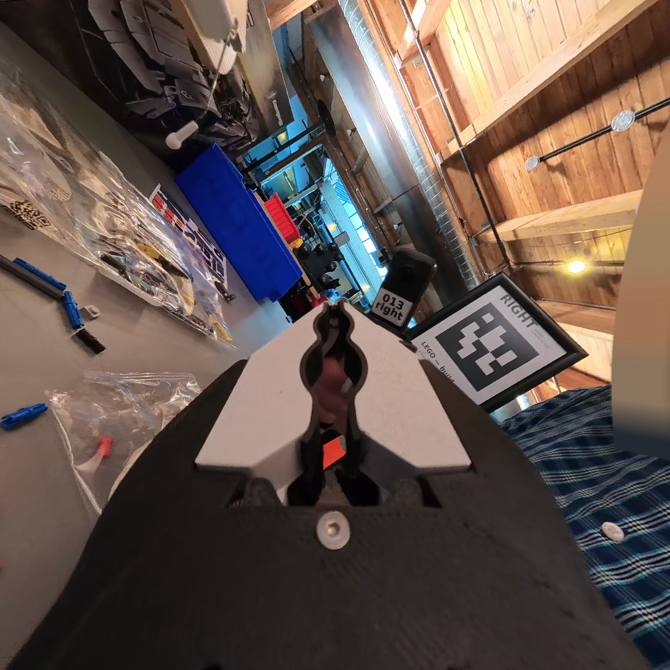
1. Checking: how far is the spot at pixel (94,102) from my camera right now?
~37.3 centimeters
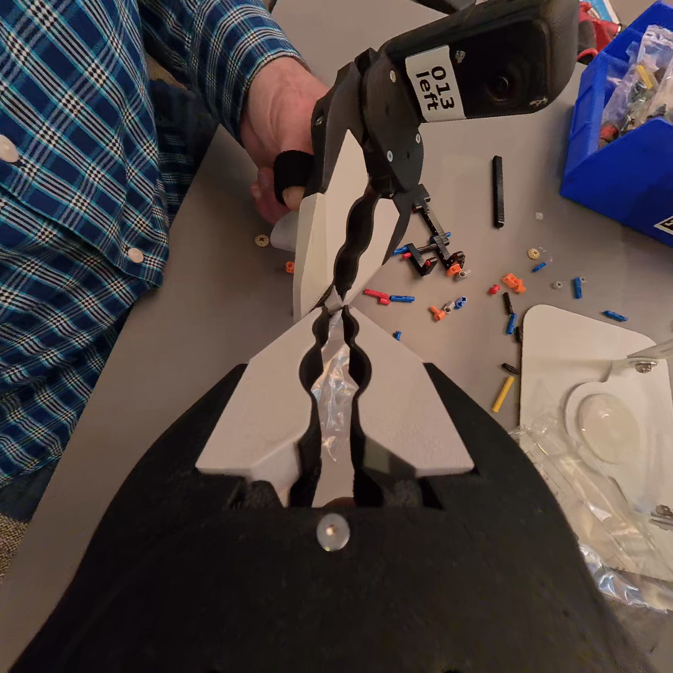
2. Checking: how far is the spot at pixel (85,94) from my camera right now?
~15.4 centimeters
